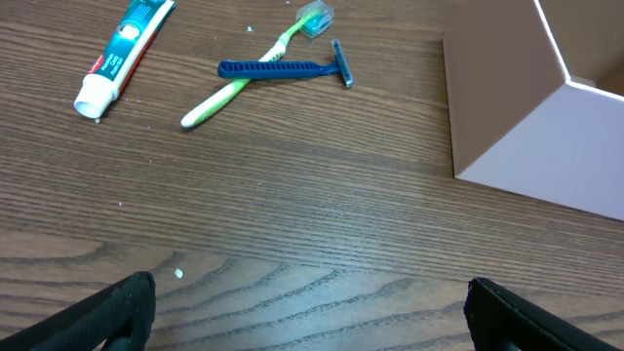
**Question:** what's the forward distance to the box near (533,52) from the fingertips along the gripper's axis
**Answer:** approximately 14.2 cm

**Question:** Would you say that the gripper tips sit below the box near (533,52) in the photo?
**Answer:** yes

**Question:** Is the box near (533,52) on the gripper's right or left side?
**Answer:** right

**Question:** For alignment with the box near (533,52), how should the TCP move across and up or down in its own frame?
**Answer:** 13.9 cm to the right and 5.6 cm up

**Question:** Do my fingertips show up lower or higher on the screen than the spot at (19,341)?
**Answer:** higher

